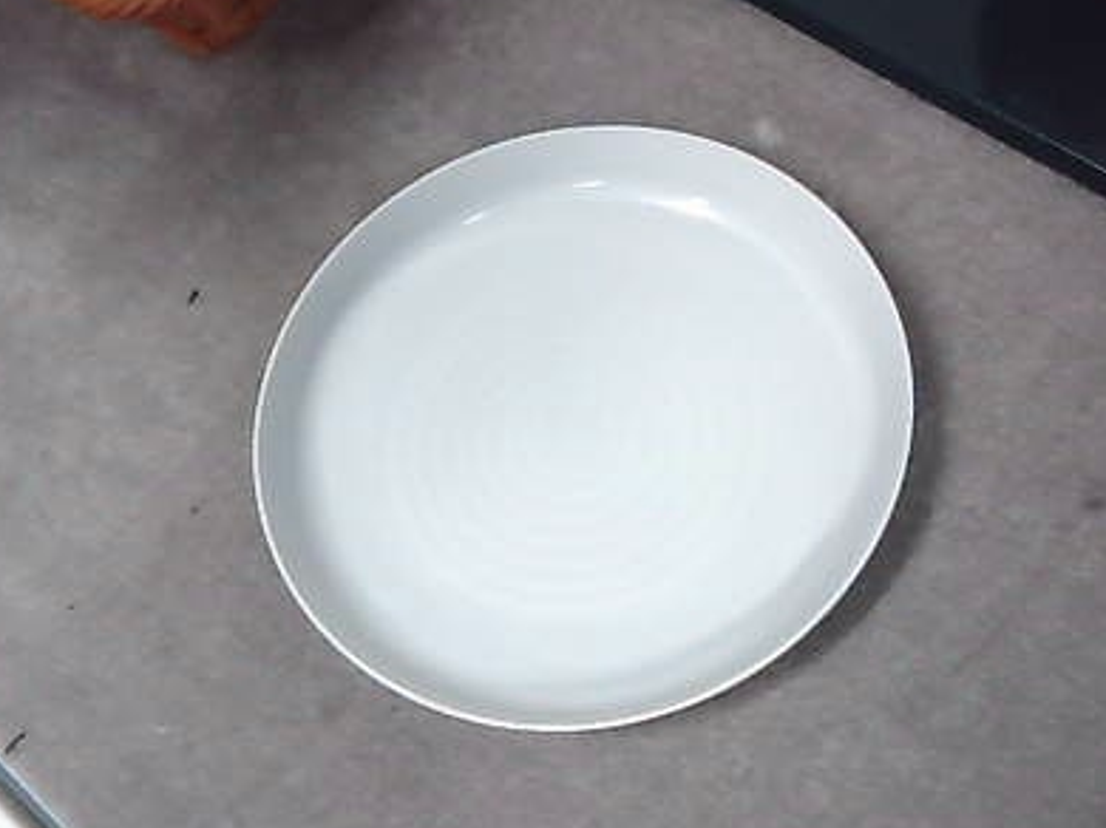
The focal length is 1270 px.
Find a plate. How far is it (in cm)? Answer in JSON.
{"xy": [316, 537], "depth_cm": 38.4}
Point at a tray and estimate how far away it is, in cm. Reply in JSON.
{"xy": [937, 26], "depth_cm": 37.9}
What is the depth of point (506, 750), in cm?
35.7
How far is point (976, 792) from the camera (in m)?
0.32
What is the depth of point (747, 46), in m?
0.40
